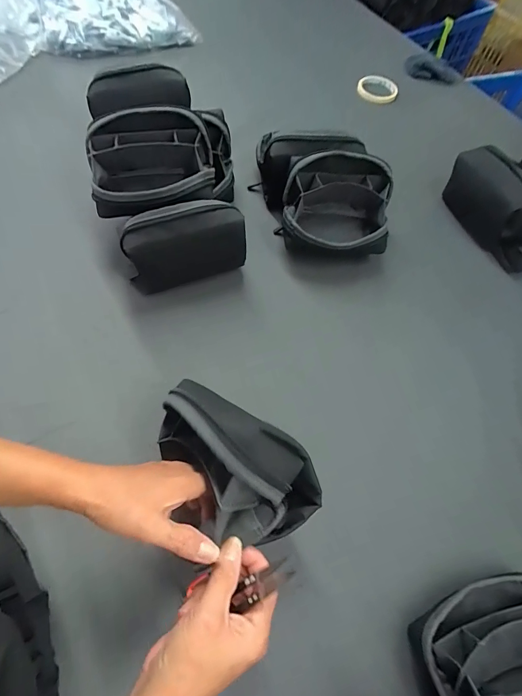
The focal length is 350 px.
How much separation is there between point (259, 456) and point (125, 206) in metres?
0.387

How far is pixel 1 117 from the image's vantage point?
2.426 feet

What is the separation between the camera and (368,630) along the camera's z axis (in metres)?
0.414

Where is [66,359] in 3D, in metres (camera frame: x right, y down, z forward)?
(-0.311, 0.019, 0.559)

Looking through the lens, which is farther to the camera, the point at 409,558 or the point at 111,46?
the point at 111,46

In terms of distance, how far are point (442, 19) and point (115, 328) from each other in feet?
7.419

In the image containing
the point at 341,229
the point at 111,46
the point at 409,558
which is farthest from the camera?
the point at 111,46

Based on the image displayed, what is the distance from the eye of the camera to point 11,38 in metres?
0.894

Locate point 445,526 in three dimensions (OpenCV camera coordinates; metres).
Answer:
(0.247, 0.238, 0.467)

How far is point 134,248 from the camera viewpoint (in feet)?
1.437

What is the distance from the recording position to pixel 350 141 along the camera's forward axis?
55.3 centimetres

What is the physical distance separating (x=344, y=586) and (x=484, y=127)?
938 mm

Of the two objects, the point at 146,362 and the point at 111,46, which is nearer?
the point at 146,362

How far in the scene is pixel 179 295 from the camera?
0.544 m

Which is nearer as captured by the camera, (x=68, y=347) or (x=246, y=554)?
(x=246, y=554)

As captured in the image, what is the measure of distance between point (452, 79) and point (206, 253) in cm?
88.7

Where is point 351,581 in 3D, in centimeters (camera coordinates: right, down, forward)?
(11.7, 30.2, 45.3)

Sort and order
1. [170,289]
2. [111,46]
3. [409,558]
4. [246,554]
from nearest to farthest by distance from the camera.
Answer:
[246,554] → [409,558] → [170,289] → [111,46]

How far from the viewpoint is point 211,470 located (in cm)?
28.5

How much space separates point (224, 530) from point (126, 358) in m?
0.382

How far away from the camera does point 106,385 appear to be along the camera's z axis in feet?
1.961

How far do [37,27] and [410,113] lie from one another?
95.5cm

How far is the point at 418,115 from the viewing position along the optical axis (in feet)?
2.616
